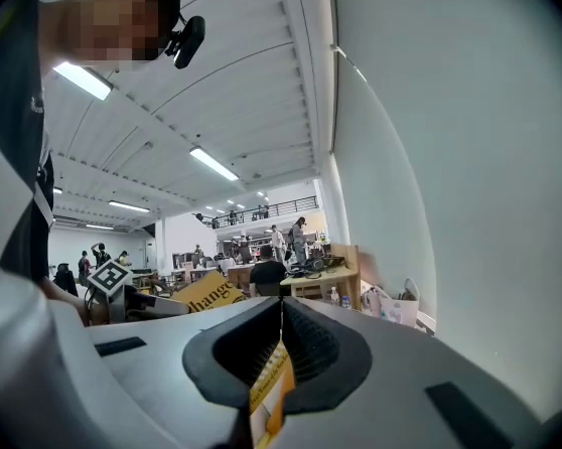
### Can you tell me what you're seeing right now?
I see a wide, fisheye view of a large, bright workspace with a white ceiling and strip lights, people and cluttered tables in the background, and dark gripper fingers in front of me.

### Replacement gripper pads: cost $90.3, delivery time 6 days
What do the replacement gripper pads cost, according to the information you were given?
$90.3

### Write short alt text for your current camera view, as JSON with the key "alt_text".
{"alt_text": "Fisheye view past dark gripper fingers into a busy indoor workspace with a railed upper level"}

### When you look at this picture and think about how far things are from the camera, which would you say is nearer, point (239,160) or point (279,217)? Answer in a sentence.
Point (239,160) is nearer.

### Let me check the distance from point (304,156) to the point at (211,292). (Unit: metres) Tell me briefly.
Close to 3.20 metres.

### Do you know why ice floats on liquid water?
Ice floats because water expands as it freezes, making ice less dense than liquid water.

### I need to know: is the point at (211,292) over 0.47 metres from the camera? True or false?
False

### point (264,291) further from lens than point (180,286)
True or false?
False

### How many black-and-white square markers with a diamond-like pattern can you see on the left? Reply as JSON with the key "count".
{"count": 1}

